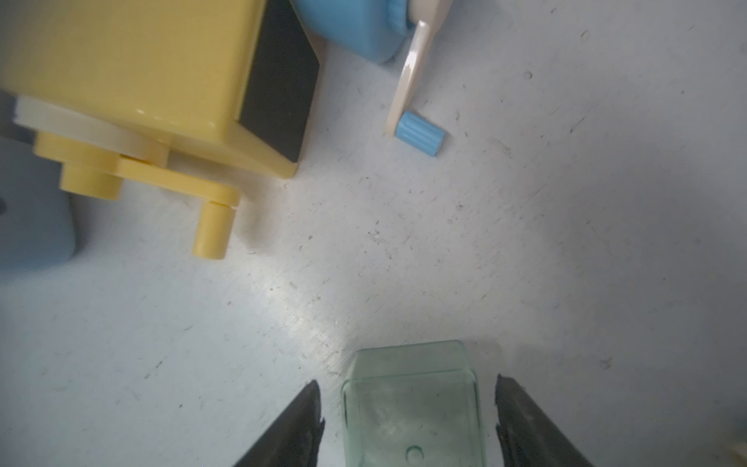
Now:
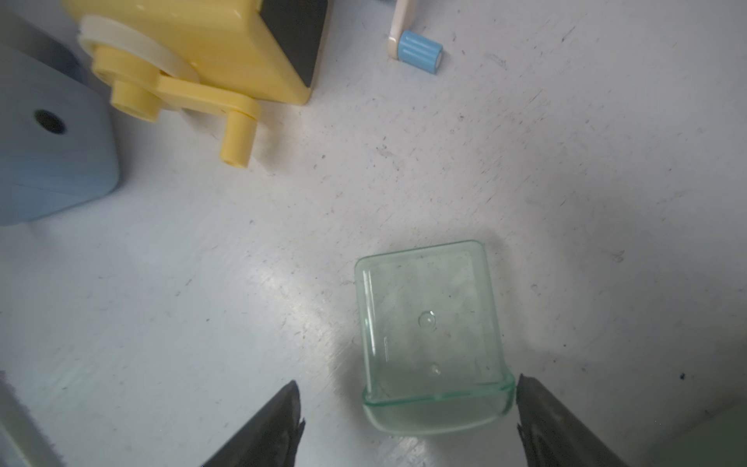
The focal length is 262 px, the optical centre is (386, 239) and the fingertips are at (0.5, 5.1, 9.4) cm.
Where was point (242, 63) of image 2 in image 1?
[218, 153]
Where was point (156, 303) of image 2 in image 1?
[122, 385]
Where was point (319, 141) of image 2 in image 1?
[306, 220]
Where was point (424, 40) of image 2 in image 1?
[426, 126]
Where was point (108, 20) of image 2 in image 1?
[52, 105]
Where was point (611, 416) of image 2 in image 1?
out of view
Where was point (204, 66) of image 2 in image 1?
[172, 143]
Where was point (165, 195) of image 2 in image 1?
[131, 266]
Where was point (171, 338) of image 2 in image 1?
[140, 423]
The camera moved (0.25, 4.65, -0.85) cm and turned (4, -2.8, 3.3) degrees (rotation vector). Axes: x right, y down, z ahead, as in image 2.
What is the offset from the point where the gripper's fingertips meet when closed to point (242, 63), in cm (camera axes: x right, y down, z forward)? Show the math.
In image 1: (218, 153)
Lens distortion: small
Without the rotation = (218, 153) rotated by (-4, 2.8, -3.3) degrees = (235, 184)
Disparity in y = 184 - 63 = 121 px
Pixels from centre = 184 - 239 = -55 px
Depth = (focal length * move down - pixels from centre * move ahead) / disparity = (262 * 4.65 - (-55) * (-0.85)) / 121 = (1218.3 - 46.75) / 121 = 1171.55 / 121 = 9.7 cm
Right of the camera ≈ -5.4 cm
Down from the camera ≈ -6.1 cm
Offset = (right, down, depth) - fingertips = (-5.4, -6.1, 9.7) - (0.5, 5.1, 9.4) = (-5.9, -11.2, 0.3) cm
Between the fingers? no
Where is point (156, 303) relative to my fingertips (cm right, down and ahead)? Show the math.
In image 1: (122, 385)
Lens distortion: small
Without the rotation = (122, 385) rotated by (-4, 2.8, -3.3) degrees = (145, 417)
Disparity in y = 417 - 303 = 114 px
Pixels from centre = 417 - 239 = 178 px
Depth = (focal length * move down - pixels from centre * move ahead) / disparity = (262 * 4.65 - 178 * (-0.85)) / 114 = (1218.3 - (-151.3)) / 114 = 1369.6 / 114 = 12.0 cm
Right of the camera ≈ -10.6 cm
Down from the camera ≈ 2.7 cm
Offset = (right, down, depth) - fingertips = (-10.6, 2.7, 12.0) - (0.5, 5.1, 9.4) = (-11.1, -2.4, 2.6) cm
Between the fingers? no
